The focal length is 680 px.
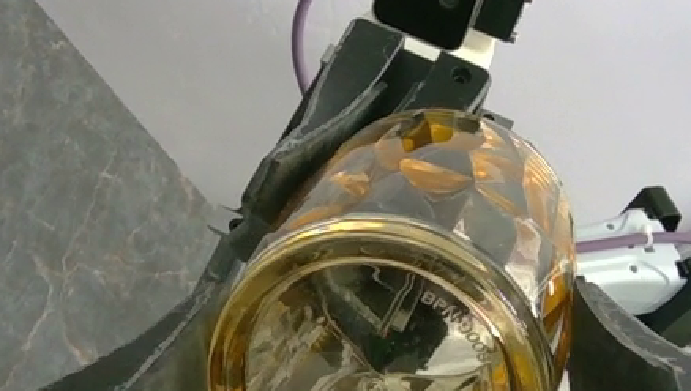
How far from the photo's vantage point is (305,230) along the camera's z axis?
125 millimetres

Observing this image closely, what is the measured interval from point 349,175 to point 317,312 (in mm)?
36

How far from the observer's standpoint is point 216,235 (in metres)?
0.707

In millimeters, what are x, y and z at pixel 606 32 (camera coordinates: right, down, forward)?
(264, -165, 669)

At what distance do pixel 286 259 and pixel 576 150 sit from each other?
65.9 cm

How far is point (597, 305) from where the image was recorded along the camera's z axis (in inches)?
4.82

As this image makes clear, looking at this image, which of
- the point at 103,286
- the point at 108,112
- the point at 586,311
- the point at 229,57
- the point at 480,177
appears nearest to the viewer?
the point at 586,311

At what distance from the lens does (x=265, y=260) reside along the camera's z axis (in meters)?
0.124

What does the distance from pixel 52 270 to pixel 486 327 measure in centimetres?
43.8

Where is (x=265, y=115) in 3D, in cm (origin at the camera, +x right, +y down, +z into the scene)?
(-8.3, -8.4, 74.0)

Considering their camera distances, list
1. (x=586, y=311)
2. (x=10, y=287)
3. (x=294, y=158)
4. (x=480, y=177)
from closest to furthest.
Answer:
(x=586, y=311) → (x=480, y=177) → (x=294, y=158) → (x=10, y=287)

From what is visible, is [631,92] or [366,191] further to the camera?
[631,92]

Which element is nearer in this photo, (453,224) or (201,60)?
(453,224)

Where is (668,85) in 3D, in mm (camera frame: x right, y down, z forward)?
(338, -115, 685)

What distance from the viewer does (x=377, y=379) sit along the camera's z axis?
5.09 inches

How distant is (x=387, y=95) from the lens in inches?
10.10

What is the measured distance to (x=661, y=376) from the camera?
8.7 cm

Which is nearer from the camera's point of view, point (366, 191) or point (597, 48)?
point (366, 191)

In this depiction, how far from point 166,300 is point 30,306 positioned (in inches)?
5.32

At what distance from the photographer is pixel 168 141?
29.91 inches

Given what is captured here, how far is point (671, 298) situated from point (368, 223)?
0.403 m

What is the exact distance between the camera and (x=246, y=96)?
28.83 inches

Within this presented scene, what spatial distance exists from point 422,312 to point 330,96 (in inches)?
4.40
